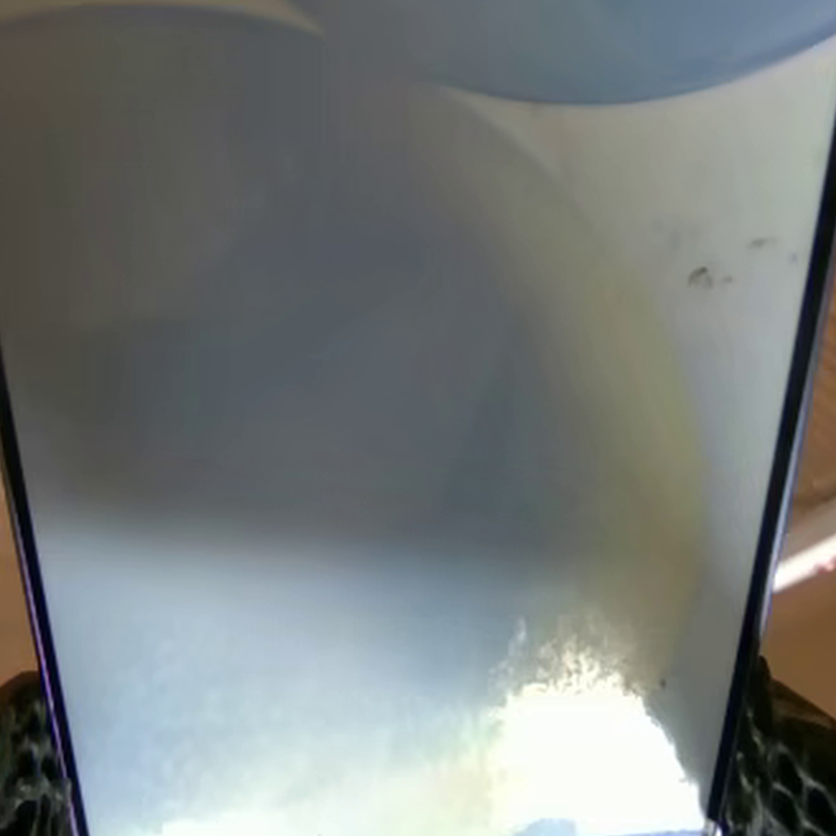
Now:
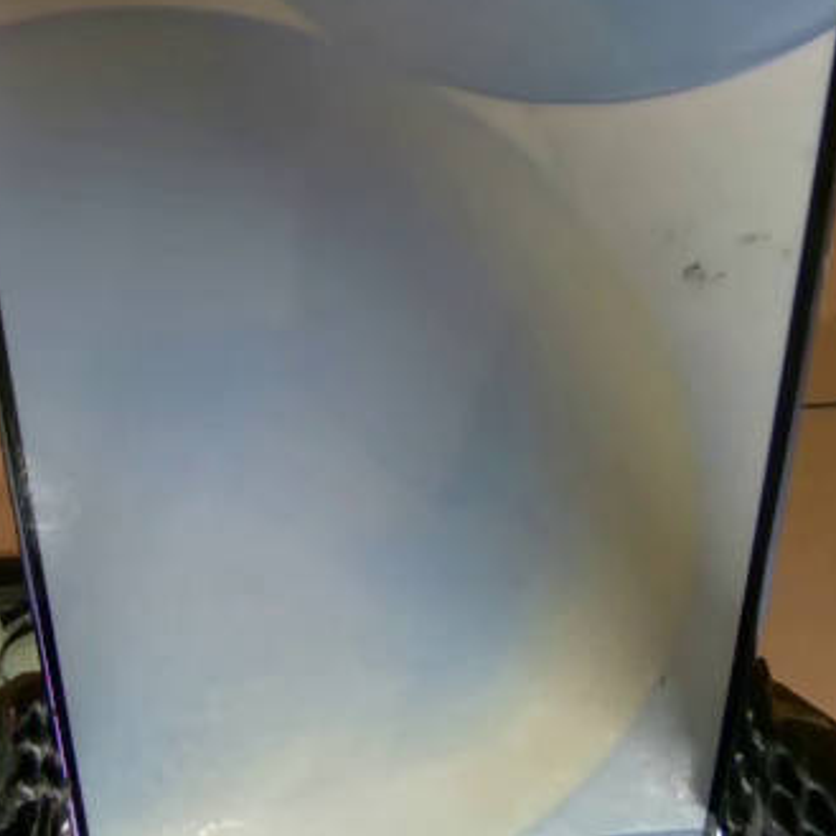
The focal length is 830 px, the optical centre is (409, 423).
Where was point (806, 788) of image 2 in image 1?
on the gripper
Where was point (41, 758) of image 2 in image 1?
on the gripper
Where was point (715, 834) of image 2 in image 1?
moved
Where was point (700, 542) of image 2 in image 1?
moved
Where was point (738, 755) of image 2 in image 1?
on the gripper
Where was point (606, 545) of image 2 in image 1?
moved
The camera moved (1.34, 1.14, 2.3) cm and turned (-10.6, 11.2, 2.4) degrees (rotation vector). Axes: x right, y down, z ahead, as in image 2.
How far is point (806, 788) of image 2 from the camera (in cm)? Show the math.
In image 1: it moves with the camera, so can't triangulate
Depth by eye ≈ 7.5 cm
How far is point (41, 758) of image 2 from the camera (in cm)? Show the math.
In image 1: it moves with the camera, so can't triangulate
Depth by eye ≈ 8.4 cm
